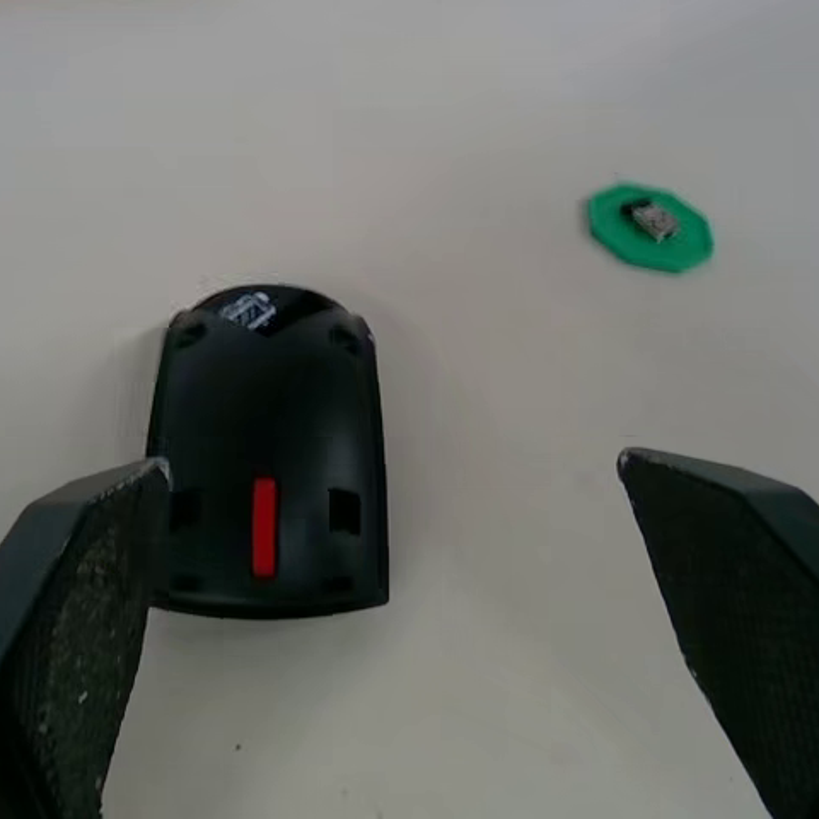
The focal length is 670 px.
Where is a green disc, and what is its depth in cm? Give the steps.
Location: (615, 229)
Opposite edges: (590, 216), (712, 240)
Apparent size = √((712 − 590)² + (240 − 216)²) = 124 px
Real size ≈ 4.8 cm
Depth = focal length × real size / apparent size = 670 × 4.8 / 124 = 25.9 cm
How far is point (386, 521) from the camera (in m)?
0.166
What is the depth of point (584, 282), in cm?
23.6
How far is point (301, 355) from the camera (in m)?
0.175
